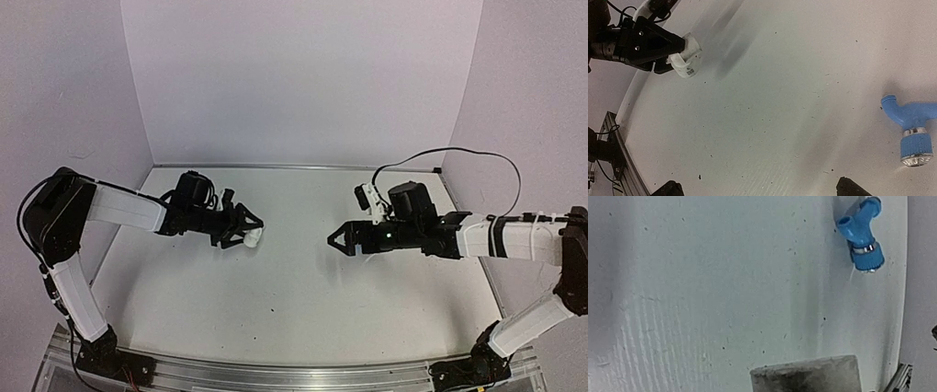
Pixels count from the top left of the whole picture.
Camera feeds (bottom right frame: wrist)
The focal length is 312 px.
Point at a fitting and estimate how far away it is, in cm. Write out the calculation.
Position in the image: (862, 233)
Endpoints: (858, 209), (862, 271)
Size in pixels = sqrt((862 - 858)**2 + (271 - 209)**2) = 62 px
True size ~ 7.6 cm
Distance = focal length * true size / size in pixels = 312 * 7.6 / 62 = 38.2 cm
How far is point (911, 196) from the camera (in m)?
0.676
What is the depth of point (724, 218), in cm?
20.2
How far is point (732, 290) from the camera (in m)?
0.211
